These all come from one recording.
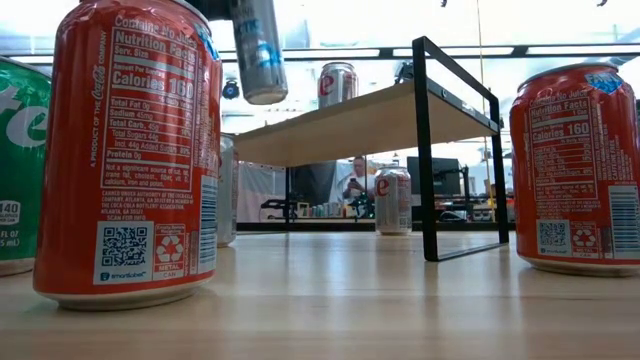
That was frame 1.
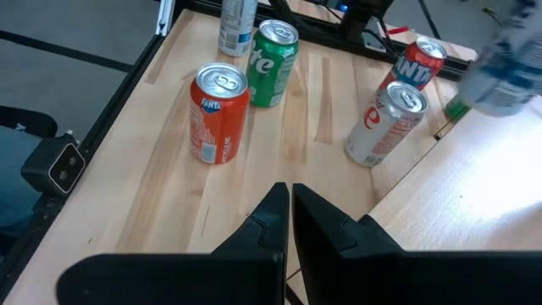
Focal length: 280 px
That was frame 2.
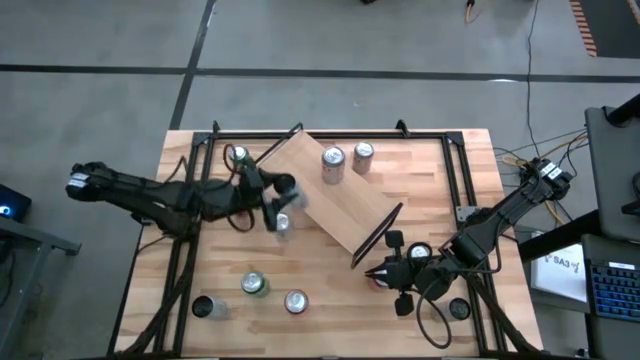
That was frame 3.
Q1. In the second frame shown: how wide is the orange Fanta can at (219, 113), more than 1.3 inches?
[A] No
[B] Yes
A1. B

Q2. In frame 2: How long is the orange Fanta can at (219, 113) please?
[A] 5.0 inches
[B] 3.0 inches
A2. A

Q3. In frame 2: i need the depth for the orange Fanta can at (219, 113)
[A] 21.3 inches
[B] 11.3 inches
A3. B

